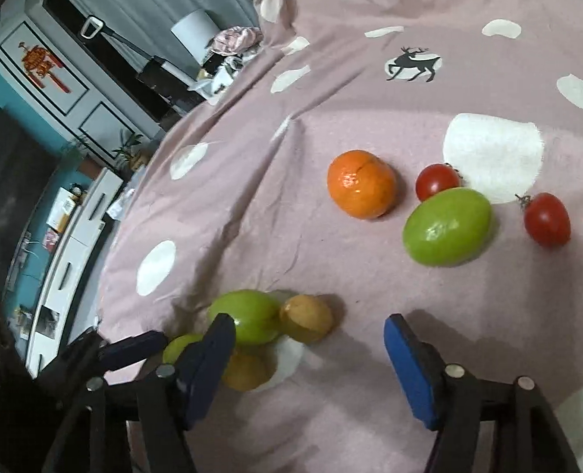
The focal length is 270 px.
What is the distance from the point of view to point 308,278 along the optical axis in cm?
15.9

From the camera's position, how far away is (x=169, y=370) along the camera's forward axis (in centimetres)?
7.1

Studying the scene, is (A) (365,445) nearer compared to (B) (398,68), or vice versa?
(A) (365,445)

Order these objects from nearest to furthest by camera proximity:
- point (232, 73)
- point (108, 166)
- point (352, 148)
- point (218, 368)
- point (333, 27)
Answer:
point (218, 368) < point (352, 148) < point (333, 27) < point (232, 73) < point (108, 166)

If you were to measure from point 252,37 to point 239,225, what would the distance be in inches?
23.30

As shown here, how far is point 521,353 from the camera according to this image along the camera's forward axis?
0.255 ft

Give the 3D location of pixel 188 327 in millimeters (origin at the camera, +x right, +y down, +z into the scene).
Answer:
(-76, 65, 176)

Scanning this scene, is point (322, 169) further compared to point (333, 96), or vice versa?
point (333, 96)

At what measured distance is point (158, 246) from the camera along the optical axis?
0.902ft

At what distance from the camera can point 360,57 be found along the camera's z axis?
0.940 ft

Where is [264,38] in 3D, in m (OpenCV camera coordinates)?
(-0.068, -0.436, 0.463)

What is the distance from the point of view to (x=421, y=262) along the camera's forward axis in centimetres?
11.8

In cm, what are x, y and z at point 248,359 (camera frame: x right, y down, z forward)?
(-2.6, 7.0, 13.9)

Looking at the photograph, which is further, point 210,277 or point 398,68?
point 398,68

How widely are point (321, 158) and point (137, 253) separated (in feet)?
0.84

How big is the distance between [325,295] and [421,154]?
4.25 inches

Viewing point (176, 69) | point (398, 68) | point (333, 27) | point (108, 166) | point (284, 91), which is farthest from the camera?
point (108, 166)

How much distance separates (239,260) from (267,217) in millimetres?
37

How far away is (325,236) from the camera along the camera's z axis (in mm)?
169

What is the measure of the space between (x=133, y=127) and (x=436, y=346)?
2.49 metres

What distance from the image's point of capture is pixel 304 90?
0.954 ft

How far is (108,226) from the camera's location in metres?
1.64

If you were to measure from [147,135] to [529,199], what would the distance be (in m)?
2.50
